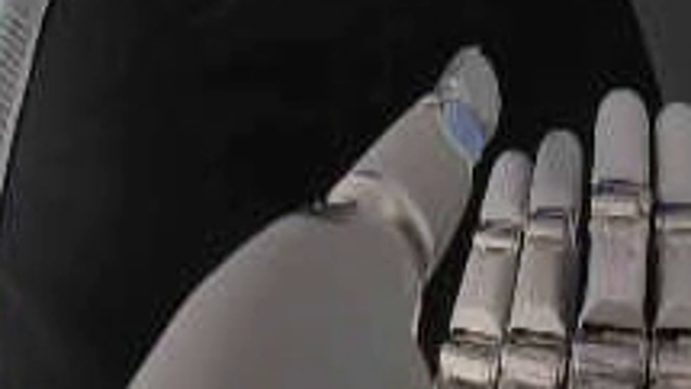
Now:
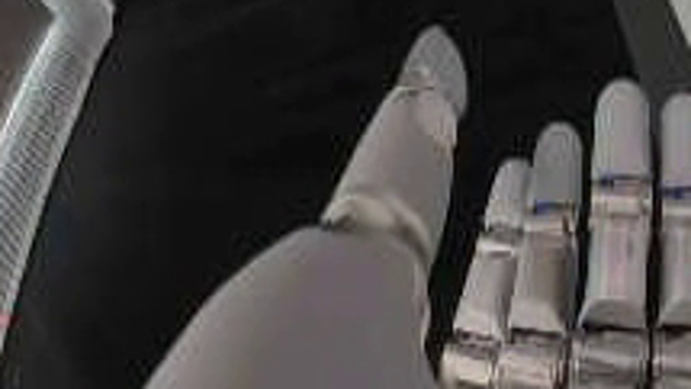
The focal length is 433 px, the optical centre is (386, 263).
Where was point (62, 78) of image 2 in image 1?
[7, 44]
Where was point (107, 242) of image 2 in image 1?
[71, 198]
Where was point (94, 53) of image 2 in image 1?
[38, 10]
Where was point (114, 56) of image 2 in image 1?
[59, 7]
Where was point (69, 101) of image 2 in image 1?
[17, 65]
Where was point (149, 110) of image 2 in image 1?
[99, 55]
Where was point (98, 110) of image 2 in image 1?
[49, 69]
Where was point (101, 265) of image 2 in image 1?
[67, 222]
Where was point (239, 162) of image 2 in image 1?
[193, 85]
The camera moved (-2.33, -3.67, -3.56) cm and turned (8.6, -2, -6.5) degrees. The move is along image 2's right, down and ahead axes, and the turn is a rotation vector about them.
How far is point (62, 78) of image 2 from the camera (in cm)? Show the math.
Match in image 1: (7, 44)
Lens distortion: too large to triangulate
Depth by eye ~ 125.4 cm
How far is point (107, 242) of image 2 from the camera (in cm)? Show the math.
Match in image 1: (71, 198)
Lens distortion: too large to triangulate
Depth by eye ~ 106.3 cm
